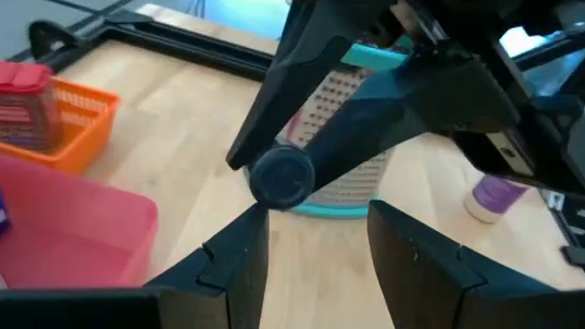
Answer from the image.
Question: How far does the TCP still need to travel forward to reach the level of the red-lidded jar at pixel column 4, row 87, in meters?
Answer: It's 0.220 meters.

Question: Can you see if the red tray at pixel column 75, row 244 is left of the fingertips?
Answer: Yes.

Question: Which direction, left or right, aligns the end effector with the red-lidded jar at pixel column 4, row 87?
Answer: That's left.

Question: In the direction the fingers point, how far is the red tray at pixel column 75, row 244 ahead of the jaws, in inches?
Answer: About 6.4 inches, forward only.

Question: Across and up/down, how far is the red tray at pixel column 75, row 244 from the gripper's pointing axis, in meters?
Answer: Move the gripper 0.193 meters left and 0.125 meters down.

